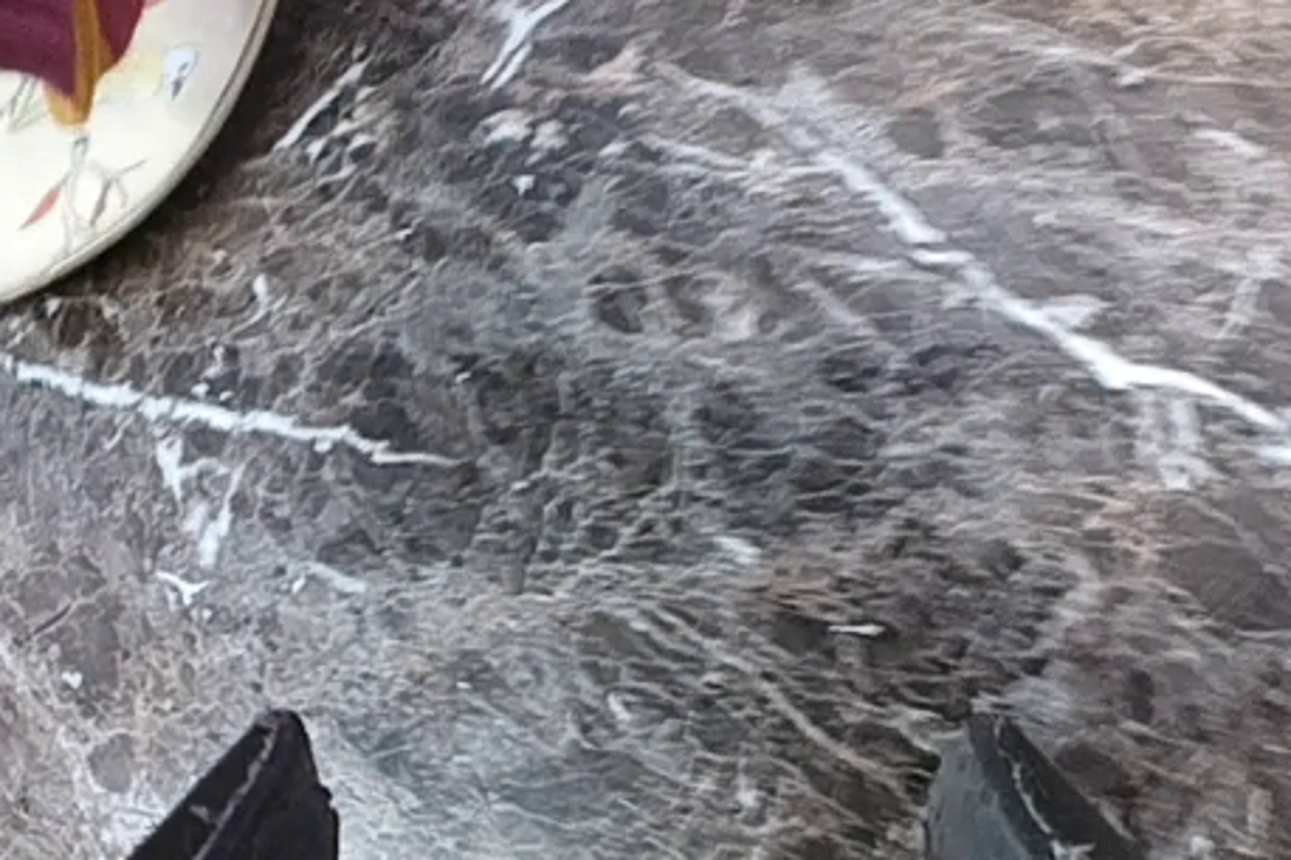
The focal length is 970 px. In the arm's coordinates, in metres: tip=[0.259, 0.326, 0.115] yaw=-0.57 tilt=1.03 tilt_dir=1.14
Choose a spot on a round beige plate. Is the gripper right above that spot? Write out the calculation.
Round beige plate: at (12, 195)
Spot straight below the gripper: (759, 809)
Offset right in the picture ≈ -0.259 m
Offset up in the picture ≈ 0.196 m
Picture right, in the arm's axes = (cos(yaw), sin(yaw)) = (cos(-0.57), sin(-0.57)) = (0.842, -0.540)
Picture up, in the arm's axes = (-sin(yaw), cos(yaw)) = (0.540, 0.842)
Move = offset right · picture right + offset up · picture up = -0.259 · (0.842, -0.540) + 0.196 · (0.540, 0.842) = (-0.112, 0.305) m
Goal = tip + move = (0.259, 0.326) + (-0.112, 0.305) = (0.147, 0.631) m
Length of the move = √((-0.112)² + 0.305²) = 0.325 m
Lined up (within 0.02 m)? 0.325 ≥ 0.02, so no
